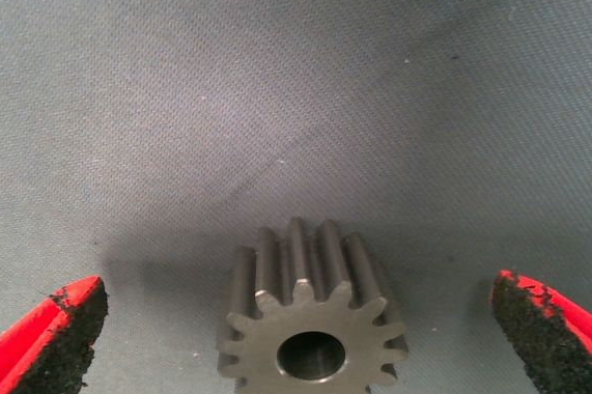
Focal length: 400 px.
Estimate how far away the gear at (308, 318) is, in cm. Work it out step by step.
True size ≈ 3.8 cm
Opposite edges: (223, 318), (400, 318)
Size in the image = 400 - 223 = 177 px
Depth = focal length × true size / size in the image = 400 × 3.8 / 177 = 8.6 cm
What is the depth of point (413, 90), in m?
0.09
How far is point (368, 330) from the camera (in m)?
0.08
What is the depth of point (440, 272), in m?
0.11
